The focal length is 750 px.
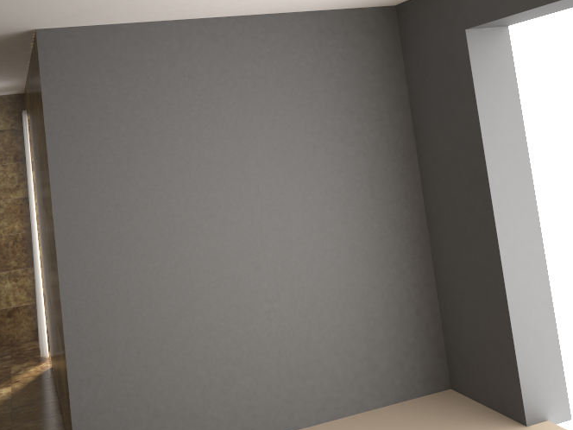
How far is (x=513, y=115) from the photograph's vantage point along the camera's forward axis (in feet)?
14.2

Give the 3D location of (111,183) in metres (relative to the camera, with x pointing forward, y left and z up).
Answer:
(4.30, 1.00, 0.18)

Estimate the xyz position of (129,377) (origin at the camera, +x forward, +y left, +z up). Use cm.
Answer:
(441, 88, -88)

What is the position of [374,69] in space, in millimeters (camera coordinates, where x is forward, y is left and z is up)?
(4847, -585, 947)

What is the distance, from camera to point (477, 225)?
4.49 meters

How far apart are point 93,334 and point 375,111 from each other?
7.14ft

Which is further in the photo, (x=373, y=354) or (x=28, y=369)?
(x=28, y=369)

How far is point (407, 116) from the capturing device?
494 cm

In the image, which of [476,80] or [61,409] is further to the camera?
[61,409]

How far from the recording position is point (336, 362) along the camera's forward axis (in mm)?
4848

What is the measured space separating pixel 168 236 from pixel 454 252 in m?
1.75

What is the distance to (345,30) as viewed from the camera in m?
4.76

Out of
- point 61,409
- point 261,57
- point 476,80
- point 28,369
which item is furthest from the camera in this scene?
point 28,369

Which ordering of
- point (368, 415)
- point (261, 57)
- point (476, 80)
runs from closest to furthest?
1. point (476, 80)
2. point (261, 57)
3. point (368, 415)

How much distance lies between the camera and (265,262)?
4654 mm

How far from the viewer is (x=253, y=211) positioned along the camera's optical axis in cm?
461

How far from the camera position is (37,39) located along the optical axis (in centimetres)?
410

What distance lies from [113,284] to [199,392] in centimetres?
80

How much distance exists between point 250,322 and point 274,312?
0.52ft

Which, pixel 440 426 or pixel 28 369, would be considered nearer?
pixel 440 426

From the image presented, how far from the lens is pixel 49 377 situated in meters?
6.50

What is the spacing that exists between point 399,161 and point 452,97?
645mm

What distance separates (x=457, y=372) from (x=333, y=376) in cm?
81
